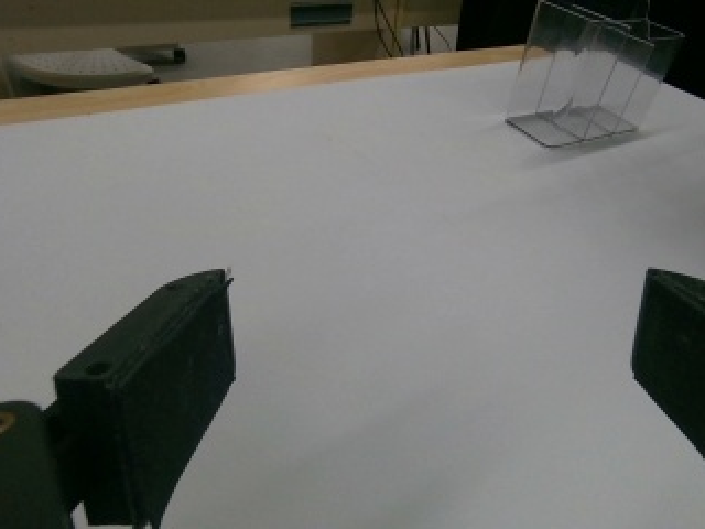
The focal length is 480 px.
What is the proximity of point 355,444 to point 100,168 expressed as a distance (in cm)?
24.6

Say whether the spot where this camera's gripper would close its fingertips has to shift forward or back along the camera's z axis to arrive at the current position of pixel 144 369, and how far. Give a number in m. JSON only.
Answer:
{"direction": "back", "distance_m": 0.045}

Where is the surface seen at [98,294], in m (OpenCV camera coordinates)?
(-0.121, 0.014, 0.234)

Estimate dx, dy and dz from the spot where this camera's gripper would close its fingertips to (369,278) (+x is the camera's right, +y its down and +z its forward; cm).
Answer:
(-0.8, 0.1, 14.3)

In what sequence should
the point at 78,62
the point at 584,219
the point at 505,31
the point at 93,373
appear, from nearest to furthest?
the point at 93,373 → the point at 584,219 → the point at 505,31 → the point at 78,62

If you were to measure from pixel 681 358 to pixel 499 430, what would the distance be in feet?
0.406

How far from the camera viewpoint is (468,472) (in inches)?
7.00

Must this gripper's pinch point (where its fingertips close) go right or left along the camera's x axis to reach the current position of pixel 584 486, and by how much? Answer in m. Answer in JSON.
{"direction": "right", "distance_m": 0.071}

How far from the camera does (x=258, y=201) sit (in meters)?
0.300

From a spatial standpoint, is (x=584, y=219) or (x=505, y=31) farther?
(x=505, y=31)

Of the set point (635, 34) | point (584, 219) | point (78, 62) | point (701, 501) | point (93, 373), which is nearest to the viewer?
point (93, 373)

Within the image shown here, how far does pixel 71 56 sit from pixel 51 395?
1.853 m

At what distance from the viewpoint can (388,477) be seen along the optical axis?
17.5 centimetres

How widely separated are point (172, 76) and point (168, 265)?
74.00 inches

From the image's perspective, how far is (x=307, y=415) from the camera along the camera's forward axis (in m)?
0.193

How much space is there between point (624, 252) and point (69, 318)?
1.008 feet

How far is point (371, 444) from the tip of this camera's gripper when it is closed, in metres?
0.098

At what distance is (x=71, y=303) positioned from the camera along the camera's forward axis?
22.9 cm

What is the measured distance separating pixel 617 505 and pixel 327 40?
2.025 meters

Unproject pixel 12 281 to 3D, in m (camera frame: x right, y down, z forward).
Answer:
(-0.162, 0.008, 0.236)

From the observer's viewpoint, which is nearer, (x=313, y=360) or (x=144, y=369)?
(x=144, y=369)

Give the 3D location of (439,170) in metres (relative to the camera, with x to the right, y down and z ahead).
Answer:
(0.064, -0.068, 0.345)

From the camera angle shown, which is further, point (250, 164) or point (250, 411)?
point (250, 164)

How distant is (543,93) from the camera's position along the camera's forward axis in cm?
38.0

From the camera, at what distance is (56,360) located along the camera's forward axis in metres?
0.204

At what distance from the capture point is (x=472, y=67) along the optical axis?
0.524 m

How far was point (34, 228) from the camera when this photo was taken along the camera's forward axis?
0.871 ft
